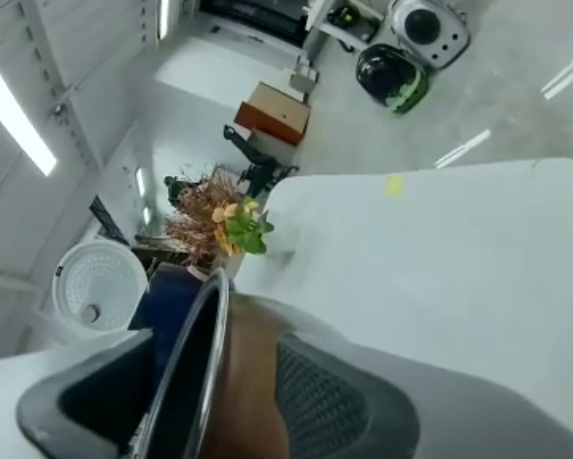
Going straight from the surface at <237, 145> to the surface at <318, 73> covers 7.0 ft.
The depth at the surface at <49, 234> is 7.3 ft.
Of the surface at <237, 145> and the surface at <373, 27>, the one nearer the lens is the surface at <373, 27>.
From where the picture was taken, the surface at <318, 73> is about 12.3 ft away.
Of the two, the surface at <281, 256> and the surface at <234, 30>, the farther is the surface at <234, 30>.
